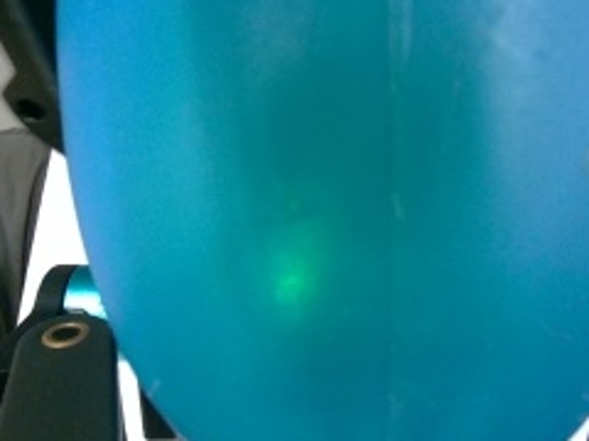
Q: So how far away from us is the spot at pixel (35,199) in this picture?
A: 37.4cm
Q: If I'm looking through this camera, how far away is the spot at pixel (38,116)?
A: 7.4cm
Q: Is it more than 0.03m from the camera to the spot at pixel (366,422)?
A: Yep
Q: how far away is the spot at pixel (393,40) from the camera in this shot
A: 4.7cm
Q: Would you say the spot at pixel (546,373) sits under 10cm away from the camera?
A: Yep
